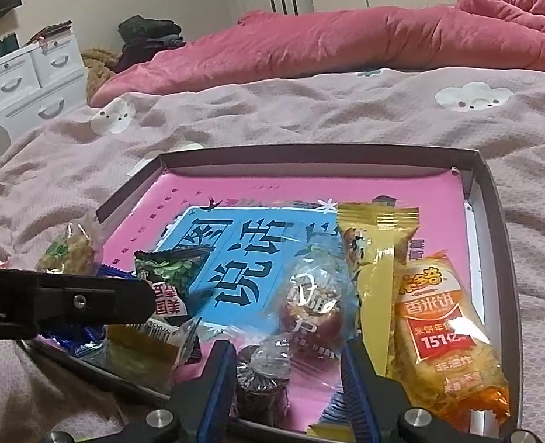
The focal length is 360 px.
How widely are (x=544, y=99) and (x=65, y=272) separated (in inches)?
19.33

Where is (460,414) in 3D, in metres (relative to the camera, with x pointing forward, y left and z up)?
(0.107, -0.071, -0.071)

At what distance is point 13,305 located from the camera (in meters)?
0.076

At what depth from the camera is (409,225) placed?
0.159 m

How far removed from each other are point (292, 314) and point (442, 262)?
0.083 meters

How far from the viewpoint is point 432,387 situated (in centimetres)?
11.5

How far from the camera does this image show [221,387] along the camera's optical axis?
0.090 m

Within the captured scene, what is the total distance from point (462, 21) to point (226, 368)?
73.3 centimetres

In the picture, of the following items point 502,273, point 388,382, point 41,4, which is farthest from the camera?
point 41,4

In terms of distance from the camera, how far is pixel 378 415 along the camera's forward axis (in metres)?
0.074

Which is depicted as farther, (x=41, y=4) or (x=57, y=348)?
(x=41, y=4)

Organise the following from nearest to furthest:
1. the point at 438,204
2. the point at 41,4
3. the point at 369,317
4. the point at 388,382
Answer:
the point at 388,382 → the point at 369,317 → the point at 438,204 → the point at 41,4

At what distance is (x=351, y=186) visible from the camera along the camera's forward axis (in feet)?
0.932

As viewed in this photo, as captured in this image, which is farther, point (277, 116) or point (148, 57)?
point (148, 57)

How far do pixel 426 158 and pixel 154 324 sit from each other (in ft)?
0.746

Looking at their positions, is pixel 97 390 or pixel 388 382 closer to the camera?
pixel 388 382

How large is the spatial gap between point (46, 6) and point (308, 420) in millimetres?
2311

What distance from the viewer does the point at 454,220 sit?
0.725 feet

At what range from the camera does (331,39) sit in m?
0.628

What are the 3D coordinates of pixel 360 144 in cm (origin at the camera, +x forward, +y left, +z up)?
(28.1, -7.0, 6.4)

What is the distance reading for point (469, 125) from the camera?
0.289 meters

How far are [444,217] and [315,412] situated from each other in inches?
6.20

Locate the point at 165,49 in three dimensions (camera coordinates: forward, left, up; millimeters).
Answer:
(1979, 670, 1077)
